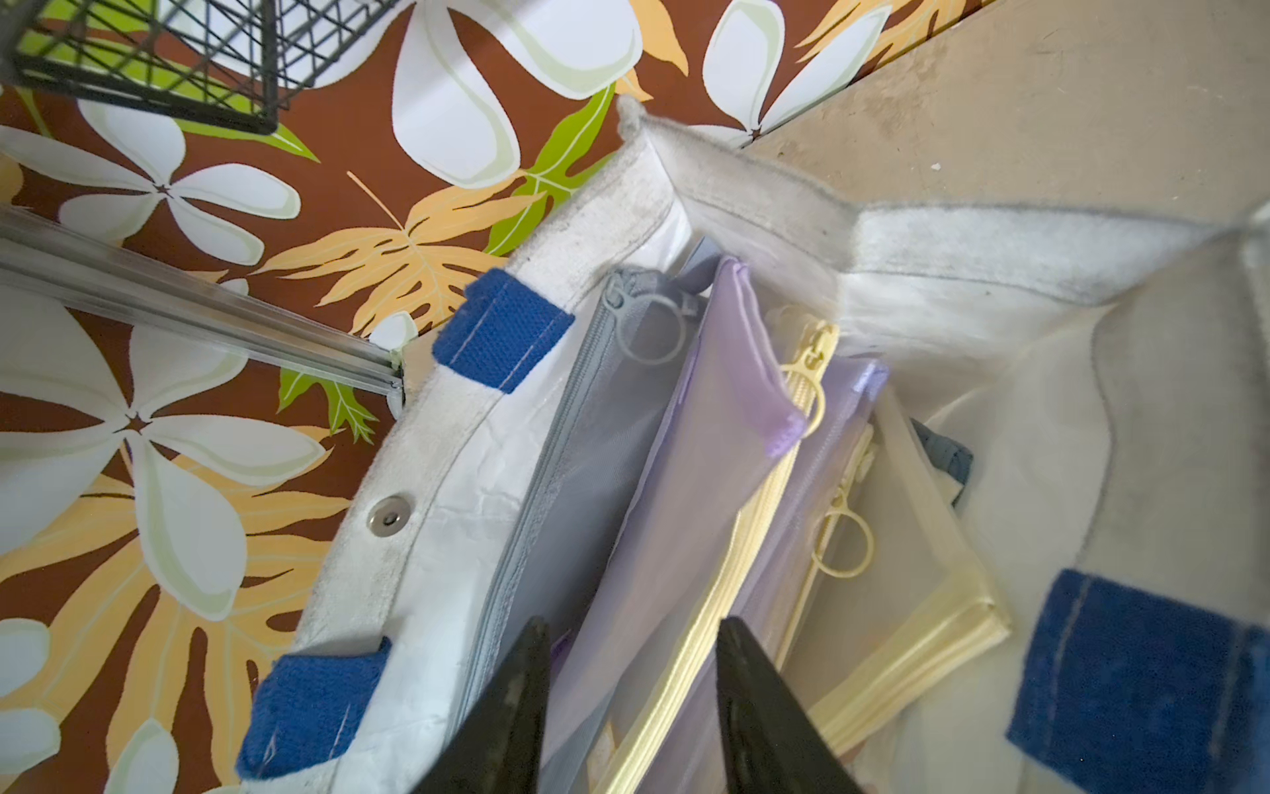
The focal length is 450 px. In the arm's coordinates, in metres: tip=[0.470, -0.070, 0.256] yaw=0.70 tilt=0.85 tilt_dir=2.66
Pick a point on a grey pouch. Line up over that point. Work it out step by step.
Grey pouch: at (577, 441)
Where the gripper would land: (709, 605)
Offset right in the picture ≈ -0.047 m
Offset up in the picture ≈ 0.056 m
Picture right, in the arm's axes = (cos(yaw), sin(yaw)) = (cos(0.70), sin(0.70)) = (0.765, 0.644)
Picture up, in the arm's axes = (-sin(yaw), cos(yaw)) = (-0.644, 0.765)
Move = offset right × picture right + offset up × picture up = -0.047 × (0.765, 0.644) + 0.056 × (-0.644, 0.765) = (-0.072, 0.013) m
New position = tip + move = (0.470, -0.070) + (-0.072, 0.013) = (0.398, -0.057) m
Distance to move = √((-0.072)² + 0.013²) = 0.073 m
Lined up already (within 0.02 m)? 0.073 ≥ 0.02, so no
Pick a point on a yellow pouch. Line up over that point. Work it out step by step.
Yellow pouch: at (894, 590)
Where the gripper would land: (709, 605)
Offset right in the picture ≈ 0.057 m
Offset up in the picture ≈ 0.006 m
Picture right, in the arm's axes = (cos(yaw), sin(yaw)) = (cos(0.70), sin(0.70)) = (0.765, 0.644)
Picture up, in the arm's axes = (-sin(yaw), cos(yaw)) = (-0.644, 0.765)
Move = offset right × picture right + offset up × picture up = 0.057 × (0.765, 0.644) + 0.006 × (-0.644, 0.765) = (0.040, 0.041) m
New position = tip + move = (0.470, -0.070) + (0.040, 0.041) = (0.510, -0.029) m
Distance to move = √(0.040² + 0.041²) = 0.057 m
Lined up already (within 0.02 m)? 0.057 ≥ 0.02, so no
